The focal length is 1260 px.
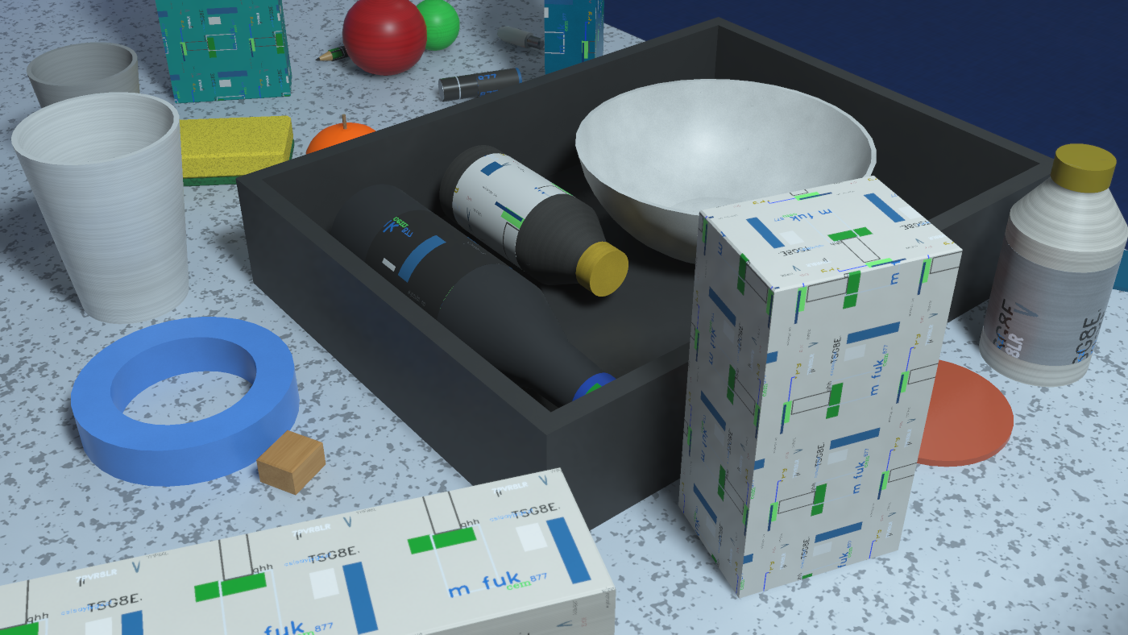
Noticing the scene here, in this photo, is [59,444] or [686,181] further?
[686,181]

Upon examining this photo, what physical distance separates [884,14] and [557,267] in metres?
2.203

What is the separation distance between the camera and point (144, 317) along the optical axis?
75.7cm

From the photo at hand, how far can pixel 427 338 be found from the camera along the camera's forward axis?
61.9 cm

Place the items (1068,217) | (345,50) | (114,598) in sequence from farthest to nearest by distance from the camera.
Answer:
(345,50) > (1068,217) > (114,598)

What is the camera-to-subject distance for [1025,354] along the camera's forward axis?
0.699 meters

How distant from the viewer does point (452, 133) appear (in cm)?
82.5

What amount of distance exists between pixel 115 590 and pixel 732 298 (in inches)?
10.82

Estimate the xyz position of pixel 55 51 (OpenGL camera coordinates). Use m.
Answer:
(-0.352, 0.184, -0.873)

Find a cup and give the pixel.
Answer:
[112,200]

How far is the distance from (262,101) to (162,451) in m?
0.451

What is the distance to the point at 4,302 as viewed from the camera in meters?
0.775

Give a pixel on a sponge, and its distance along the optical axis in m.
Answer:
[232, 147], 0.889 m

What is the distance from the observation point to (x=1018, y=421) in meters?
0.682

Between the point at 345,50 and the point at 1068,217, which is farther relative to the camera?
the point at 345,50

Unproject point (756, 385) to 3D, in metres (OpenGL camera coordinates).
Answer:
(0.078, -0.028, -0.513)

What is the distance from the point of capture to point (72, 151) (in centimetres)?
75.5

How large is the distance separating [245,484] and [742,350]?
0.903 feet

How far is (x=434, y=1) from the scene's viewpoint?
1.064 m
